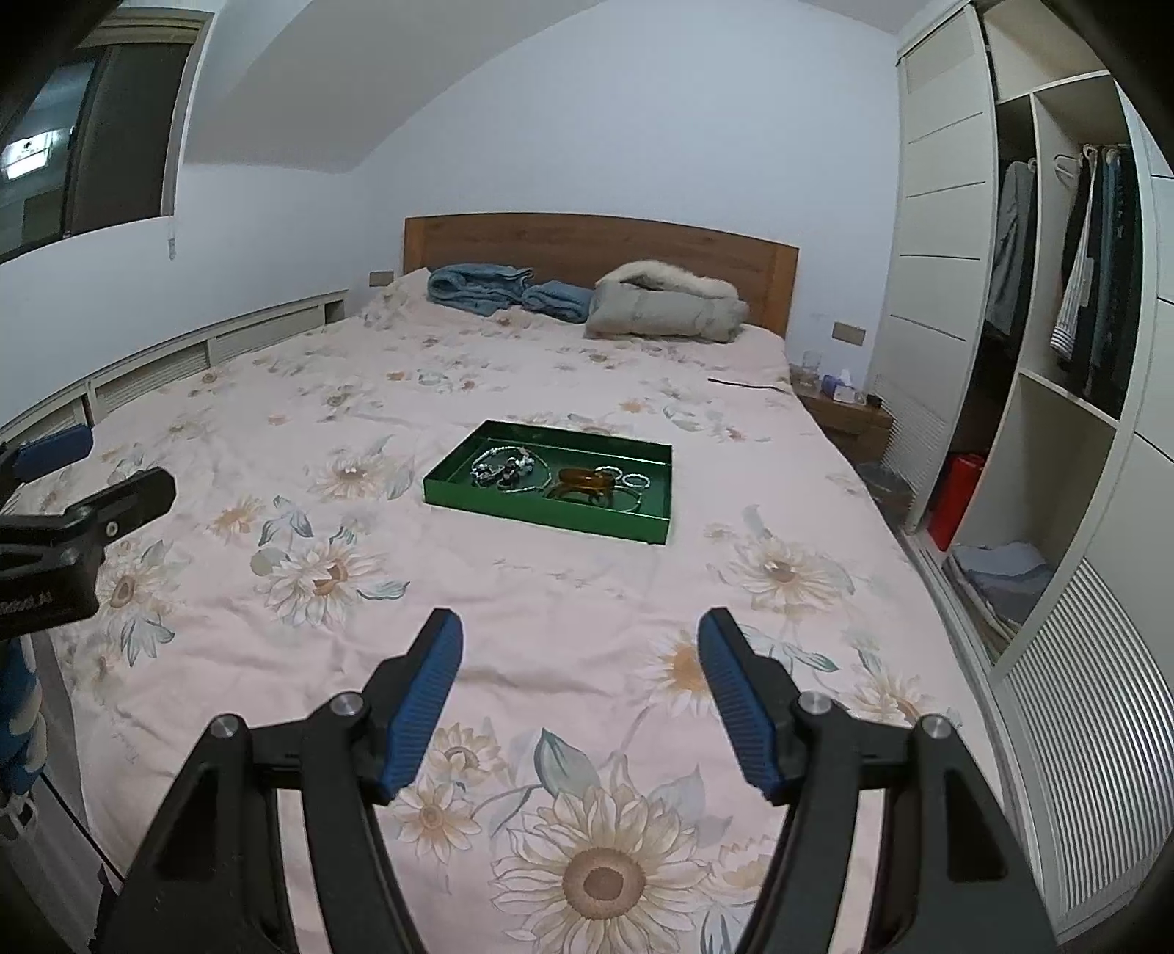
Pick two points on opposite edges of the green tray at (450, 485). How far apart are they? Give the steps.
True span ~ 31.7 cm
Edge pixels: (443, 459), (671, 496)
Span in pixels = sqrt((671 - 443)**2 + (496 - 459)**2) = 231 px
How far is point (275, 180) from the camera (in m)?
1.359
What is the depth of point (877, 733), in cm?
6.5
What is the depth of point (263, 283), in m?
1.567
